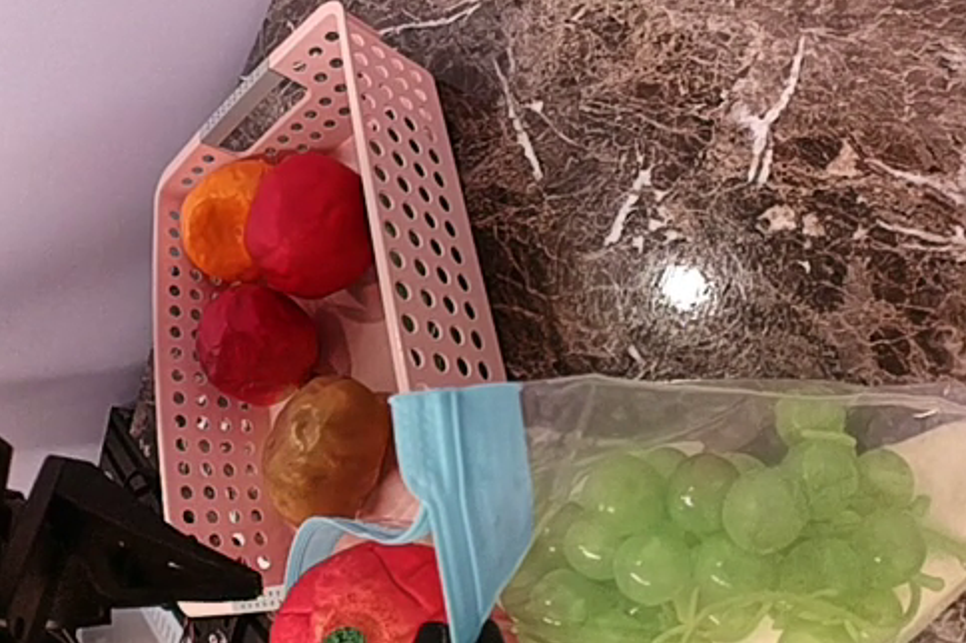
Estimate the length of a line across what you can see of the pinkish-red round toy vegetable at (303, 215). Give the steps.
Physical span ≈ 7.8 cm
Edges: (294, 157), (317, 297)
Span in pixels = sqrt((317 - 294)^2 + (297 - 157)^2) = 142 px
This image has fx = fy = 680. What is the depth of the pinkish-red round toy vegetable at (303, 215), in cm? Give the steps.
Distance = focal length * physical span / span in pixels = 680 * 7.8 / 142 = 37.4 cm
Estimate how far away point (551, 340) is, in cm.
31.4
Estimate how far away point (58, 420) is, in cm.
60.2
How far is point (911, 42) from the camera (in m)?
0.220
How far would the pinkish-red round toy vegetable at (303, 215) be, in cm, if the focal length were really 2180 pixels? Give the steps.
Distance = focal length * physical span / span in pixels = 2180 * 7.8 / 142 = 119.7 cm
